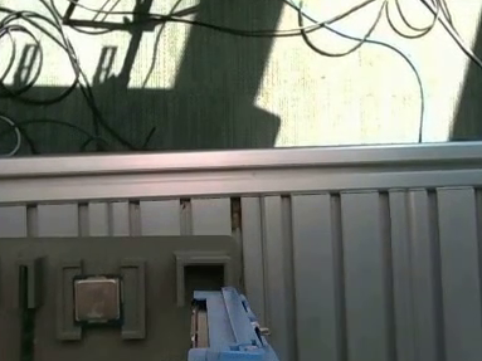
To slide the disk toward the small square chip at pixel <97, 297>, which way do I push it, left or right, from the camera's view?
left

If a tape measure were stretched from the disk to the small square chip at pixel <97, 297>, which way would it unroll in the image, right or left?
left

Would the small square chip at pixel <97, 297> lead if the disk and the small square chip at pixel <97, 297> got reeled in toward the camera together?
no

